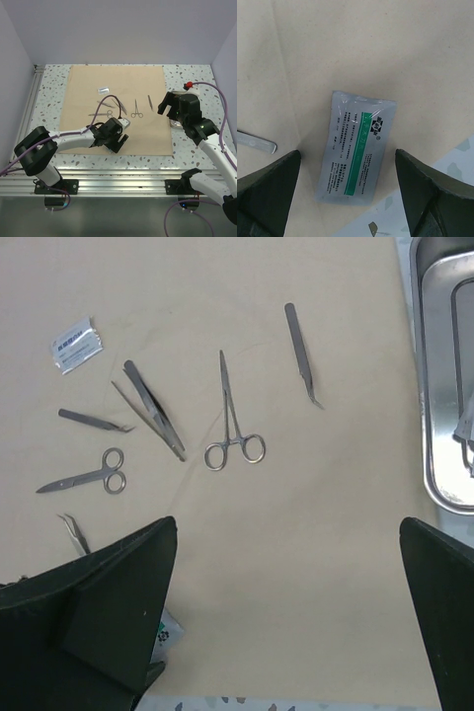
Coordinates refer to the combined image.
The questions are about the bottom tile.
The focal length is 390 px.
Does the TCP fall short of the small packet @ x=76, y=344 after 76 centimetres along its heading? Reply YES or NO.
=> NO.
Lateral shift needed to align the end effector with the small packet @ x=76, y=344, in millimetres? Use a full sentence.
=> To be in line with the small packet @ x=76, y=344, the fingertips should slide 260 millimetres to the left.
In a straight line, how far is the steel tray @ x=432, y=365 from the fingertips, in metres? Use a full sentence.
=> The gap between the jaw tips and the steel tray @ x=432, y=365 is about 0.254 metres.
